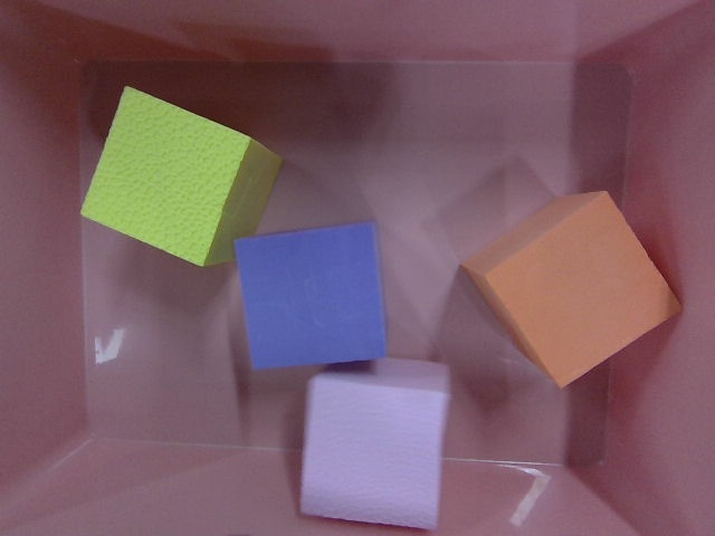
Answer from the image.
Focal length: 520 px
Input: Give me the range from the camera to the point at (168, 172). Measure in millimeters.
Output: 227
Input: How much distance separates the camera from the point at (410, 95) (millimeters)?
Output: 278
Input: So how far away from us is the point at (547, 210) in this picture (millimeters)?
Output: 264
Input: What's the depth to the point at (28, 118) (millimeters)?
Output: 257
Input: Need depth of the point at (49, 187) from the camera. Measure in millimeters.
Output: 274
